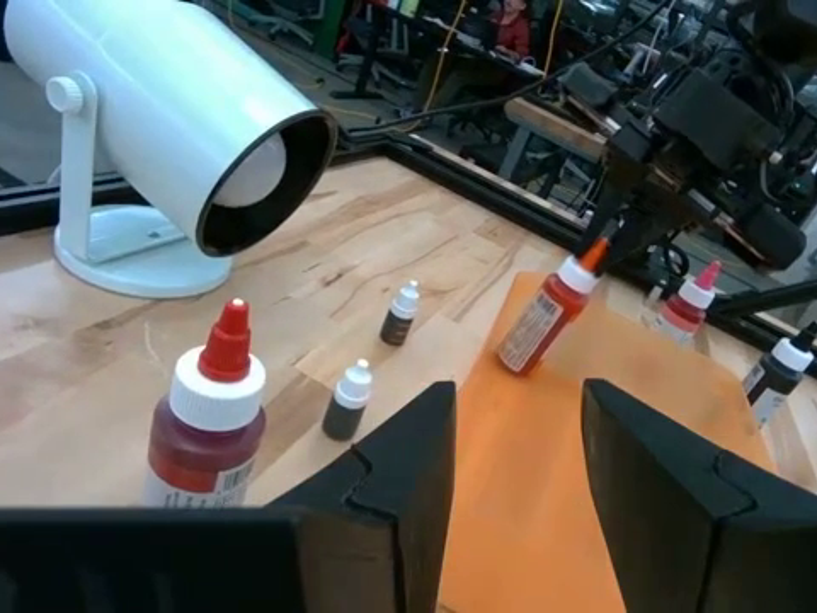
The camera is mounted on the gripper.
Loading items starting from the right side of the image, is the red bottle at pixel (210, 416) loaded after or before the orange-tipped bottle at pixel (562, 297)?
after

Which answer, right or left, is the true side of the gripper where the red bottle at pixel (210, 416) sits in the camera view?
left

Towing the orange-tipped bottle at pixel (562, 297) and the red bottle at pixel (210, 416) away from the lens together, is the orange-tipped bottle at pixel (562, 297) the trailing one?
no

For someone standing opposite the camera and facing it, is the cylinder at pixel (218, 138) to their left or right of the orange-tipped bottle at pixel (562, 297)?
right

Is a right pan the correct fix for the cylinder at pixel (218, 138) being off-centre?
no

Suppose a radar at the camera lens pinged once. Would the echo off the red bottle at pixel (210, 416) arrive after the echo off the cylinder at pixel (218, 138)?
no

